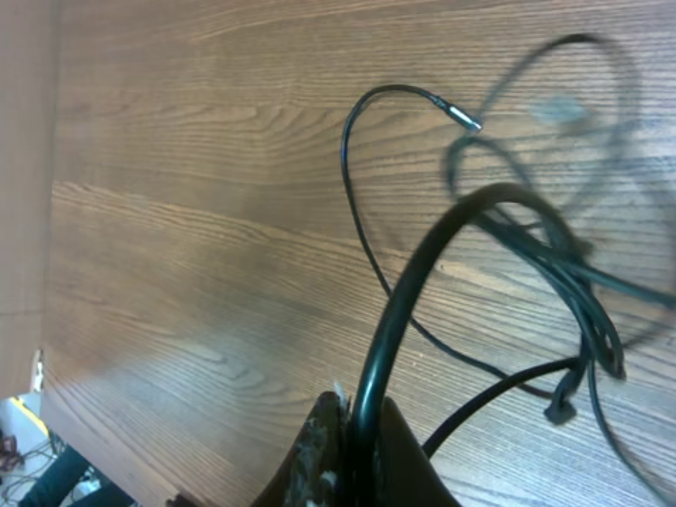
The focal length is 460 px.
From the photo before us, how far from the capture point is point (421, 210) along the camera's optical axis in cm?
38.4

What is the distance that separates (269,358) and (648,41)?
0.43 m

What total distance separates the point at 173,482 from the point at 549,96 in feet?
2.05

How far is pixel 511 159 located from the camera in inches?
13.30

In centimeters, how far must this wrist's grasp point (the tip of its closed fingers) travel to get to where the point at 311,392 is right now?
38.6

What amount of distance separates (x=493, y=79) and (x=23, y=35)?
0.74 m

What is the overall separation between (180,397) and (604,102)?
56.1 centimetres

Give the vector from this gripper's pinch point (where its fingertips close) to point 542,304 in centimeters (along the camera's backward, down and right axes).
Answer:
(-23.3, 0.4, 14.5)

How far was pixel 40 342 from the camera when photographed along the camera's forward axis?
0.83 meters

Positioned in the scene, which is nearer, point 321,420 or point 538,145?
point 321,420

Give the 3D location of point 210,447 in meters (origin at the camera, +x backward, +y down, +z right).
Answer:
(-0.563, 0.234, -0.153)

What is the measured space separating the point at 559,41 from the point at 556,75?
0.94 inches

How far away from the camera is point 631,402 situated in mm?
295

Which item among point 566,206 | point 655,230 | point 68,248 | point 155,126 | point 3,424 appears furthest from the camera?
point 3,424

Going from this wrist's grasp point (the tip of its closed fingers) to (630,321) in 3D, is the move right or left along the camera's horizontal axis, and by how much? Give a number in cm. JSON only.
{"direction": "right", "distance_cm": 19.1}

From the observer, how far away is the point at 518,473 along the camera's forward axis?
1.122 ft

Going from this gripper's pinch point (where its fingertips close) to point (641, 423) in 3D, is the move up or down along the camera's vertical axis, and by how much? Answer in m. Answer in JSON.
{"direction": "down", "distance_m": 0.080}

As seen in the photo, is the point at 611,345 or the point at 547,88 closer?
the point at 611,345

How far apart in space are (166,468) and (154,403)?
3.38 inches

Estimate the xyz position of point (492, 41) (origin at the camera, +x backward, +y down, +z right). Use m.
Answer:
(-0.344, -0.164, 0.120)

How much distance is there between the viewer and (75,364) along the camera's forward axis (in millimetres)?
762

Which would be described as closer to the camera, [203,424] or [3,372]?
[203,424]

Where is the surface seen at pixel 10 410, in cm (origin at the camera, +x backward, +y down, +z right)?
(-321.5, 105.9, -220.1)

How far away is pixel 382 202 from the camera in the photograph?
0.41m

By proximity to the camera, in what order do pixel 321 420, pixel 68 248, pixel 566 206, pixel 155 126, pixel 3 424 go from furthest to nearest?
1. pixel 3 424
2. pixel 68 248
3. pixel 155 126
4. pixel 566 206
5. pixel 321 420

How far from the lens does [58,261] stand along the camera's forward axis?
78.4 centimetres

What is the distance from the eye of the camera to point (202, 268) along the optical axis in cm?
56.1
